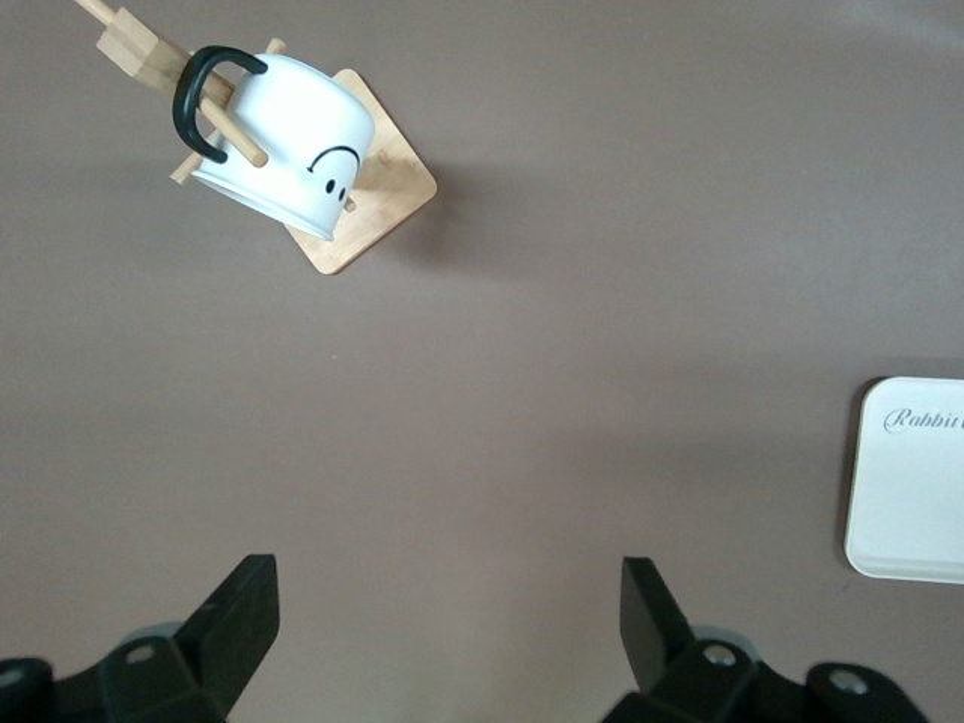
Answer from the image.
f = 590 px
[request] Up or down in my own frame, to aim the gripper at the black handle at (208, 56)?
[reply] up
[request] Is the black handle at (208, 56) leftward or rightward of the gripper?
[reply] left
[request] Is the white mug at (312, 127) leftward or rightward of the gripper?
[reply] left
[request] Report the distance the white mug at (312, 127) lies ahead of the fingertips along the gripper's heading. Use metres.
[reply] 0.201 metres
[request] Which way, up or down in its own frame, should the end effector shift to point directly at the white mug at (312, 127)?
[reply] up
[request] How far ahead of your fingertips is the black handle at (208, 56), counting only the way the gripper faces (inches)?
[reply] 6.9 inches
